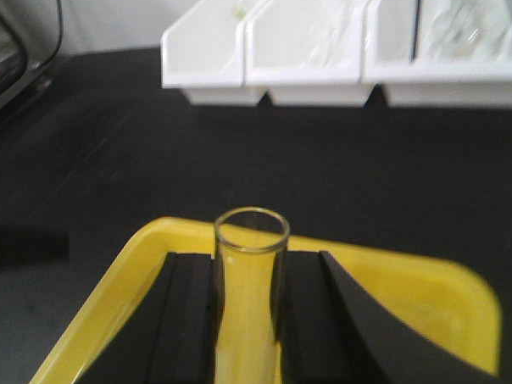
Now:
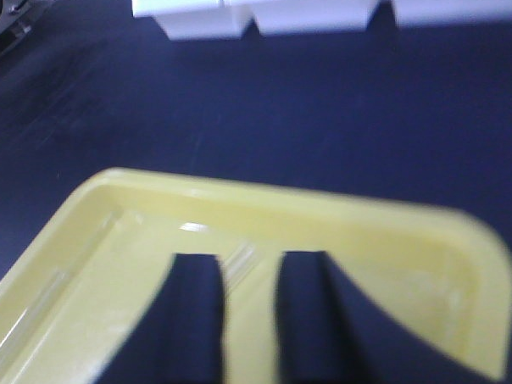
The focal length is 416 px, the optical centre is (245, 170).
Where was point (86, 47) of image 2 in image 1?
[112, 105]
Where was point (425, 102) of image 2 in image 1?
[420, 171]
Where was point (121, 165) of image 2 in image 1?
[168, 214]
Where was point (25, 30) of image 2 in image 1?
[45, 84]
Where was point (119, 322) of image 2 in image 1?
hidden
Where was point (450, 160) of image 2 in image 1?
[442, 218]
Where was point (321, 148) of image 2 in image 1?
[340, 205]
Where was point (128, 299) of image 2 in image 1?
hidden
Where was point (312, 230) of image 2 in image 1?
hidden
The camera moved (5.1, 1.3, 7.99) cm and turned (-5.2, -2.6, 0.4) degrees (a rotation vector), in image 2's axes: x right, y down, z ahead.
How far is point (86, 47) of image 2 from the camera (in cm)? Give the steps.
In image 1: (112, 105)
Lens distortion: small
Corrected for the turn = (112, 105) rotated by (5.2, 2.6, -0.4) degrees = (130, 68)
Parallax in x = 130 − 86 = 44 px
Pixels from centre = 130 − 245 = -115 px
Depth = (focal length × move right − pixels from centre × move ahead) ÷ parallax = (416 × 5.1 − (-115) × 7.99) ÷ 44 = (2121.6 − (-918.85)) ÷ 44 = 3040.45 ÷ 44 = 69.1 cm
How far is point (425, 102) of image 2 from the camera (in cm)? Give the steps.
In image 1: (420, 171)
Lens distortion: small
Corrected for the turn = (420, 171) rotated by (5.2, 2.6, -0.4) degrees = (443, 131)
Parallax in y = 131 − 102 = 29 px
Pixels from centre = 131 − 170 = -39 px
Depth = (focal length × move down − pixels from centre × move ahead) ÷ parallax = (416 × 1.3 − (-39) × 7.99) ÷ 29 = (540.8 − (-311.61)) ÷ 29 = 852.41 ÷ 29 = 29.4 cm
